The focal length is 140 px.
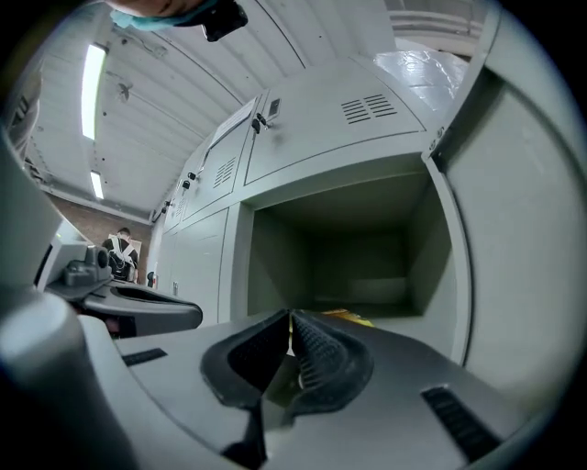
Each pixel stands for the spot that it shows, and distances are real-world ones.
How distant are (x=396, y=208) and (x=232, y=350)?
34.8 cm

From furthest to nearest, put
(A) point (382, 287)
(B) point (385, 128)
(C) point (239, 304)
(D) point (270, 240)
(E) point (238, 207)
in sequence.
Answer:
(A) point (382, 287) > (D) point (270, 240) > (E) point (238, 207) > (C) point (239, 304) > (B) point (385, 128)

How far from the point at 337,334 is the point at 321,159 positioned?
167 mm

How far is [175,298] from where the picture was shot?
0.360 ft

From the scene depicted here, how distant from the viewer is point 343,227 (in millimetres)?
390

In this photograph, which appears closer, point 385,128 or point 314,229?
point 385,128

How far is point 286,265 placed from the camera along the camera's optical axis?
0.347 meters

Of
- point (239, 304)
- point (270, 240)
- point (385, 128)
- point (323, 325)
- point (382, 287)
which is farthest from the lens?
point (382, 287)

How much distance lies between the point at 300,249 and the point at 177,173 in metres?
2.842

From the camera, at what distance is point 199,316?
0.108 m

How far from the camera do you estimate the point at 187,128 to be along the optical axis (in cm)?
119.0

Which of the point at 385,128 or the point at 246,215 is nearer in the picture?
the point at 385,128

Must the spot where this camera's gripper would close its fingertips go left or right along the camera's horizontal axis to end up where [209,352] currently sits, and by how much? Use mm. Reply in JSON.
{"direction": "left", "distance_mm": 25}

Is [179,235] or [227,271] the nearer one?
[227,271]

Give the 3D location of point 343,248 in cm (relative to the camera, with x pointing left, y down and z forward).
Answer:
(-18.6, 3.8, 49.5)

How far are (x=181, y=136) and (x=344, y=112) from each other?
87.02 inches

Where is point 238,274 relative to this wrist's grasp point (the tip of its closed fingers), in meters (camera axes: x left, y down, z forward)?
(0.069, -0.001, 0.078)

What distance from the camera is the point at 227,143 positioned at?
12.38 inches

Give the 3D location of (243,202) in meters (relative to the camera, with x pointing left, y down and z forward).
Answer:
(0.078, -0.056, 0.206)

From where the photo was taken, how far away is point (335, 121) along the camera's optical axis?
0.503 ft

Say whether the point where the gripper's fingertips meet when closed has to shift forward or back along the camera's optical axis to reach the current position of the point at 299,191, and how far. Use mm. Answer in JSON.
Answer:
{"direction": "forward", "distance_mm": 64}

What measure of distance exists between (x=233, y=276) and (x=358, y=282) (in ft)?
1.372

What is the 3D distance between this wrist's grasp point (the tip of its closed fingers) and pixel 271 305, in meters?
0.203

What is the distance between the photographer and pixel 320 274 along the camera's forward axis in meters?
0.515

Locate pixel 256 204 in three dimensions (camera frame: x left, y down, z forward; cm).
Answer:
(5.6, -5.2, 20.4)

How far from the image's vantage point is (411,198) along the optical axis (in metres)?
0.214

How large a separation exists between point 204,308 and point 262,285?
117 mm
